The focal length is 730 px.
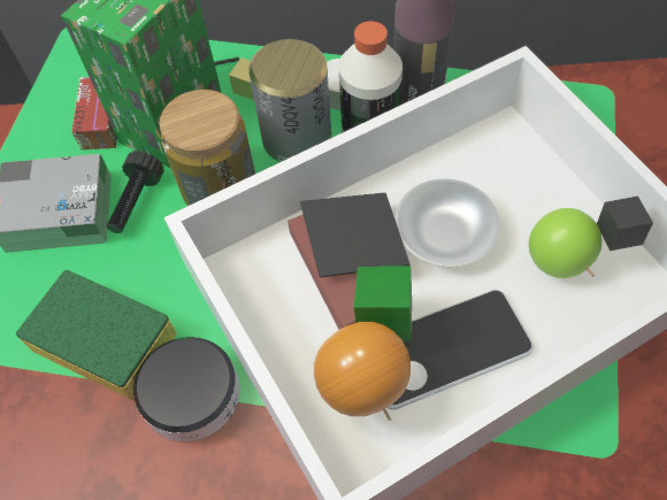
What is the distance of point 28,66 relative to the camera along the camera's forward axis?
1262mm

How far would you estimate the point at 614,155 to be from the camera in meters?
0.677

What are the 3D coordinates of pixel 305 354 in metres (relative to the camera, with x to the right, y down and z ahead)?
(-0.025, 0.094, 0.657)

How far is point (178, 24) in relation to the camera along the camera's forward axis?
676 millimetres

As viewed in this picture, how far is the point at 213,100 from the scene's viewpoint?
676 mm

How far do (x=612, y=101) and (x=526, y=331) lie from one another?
1.018ft

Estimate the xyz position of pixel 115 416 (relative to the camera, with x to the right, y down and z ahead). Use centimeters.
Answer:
(-18.8, 14.5, 63.9)

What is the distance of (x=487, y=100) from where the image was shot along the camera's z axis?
76.3 cm

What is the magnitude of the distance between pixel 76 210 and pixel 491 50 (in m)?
0.852

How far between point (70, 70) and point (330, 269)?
16.48 inches

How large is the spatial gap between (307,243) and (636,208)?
29.7 centimetres

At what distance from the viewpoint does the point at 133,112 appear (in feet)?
2.347

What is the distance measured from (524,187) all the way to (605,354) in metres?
0.216

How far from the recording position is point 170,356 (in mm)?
626

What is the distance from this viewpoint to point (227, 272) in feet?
2.308

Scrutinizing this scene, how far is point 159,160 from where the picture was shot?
0.772 m

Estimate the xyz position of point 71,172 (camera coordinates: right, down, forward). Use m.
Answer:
(-0.255, -0.075, 0.729)
